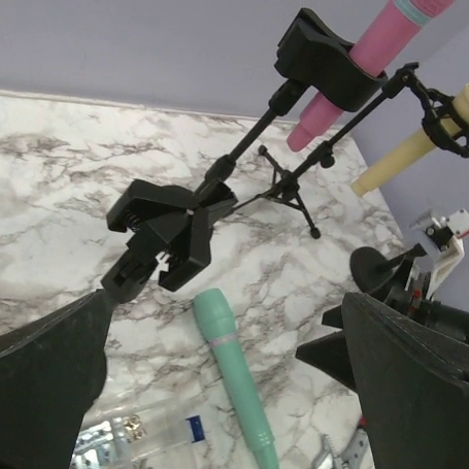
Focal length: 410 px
[request] Once the picture is rotated 180 degrees, which would have the larger top-origin y pixel value, the pink microphone located at (400, 21) or the teal microphone located at (214, 316)?
[reply] the pink microphone
[request] If some code reports x(the pink microphone located at (400, 21)) > x(the teal microphone located at (214, 316)) for this photo, which way across the image, right or left, does its x-axis run?
[reply] right
[request] If the pink microphone located at (400, 21) tows the teal microphone located at (214, 316) behind it, which way is the pair heading in the image, left or right?
[reply] right
[request] If a lamp at the camera lit two equally pale objects, which would get less light, the teal microphone located at (214, 316) or the pink microphone located at (400, 21)?
[reply] the teal microphone
[request] Suppose the image is a map with north at the top. Is the pink microphone located at (400, 21) north of the teal microphone located at (214, 316)?
[reply] yes
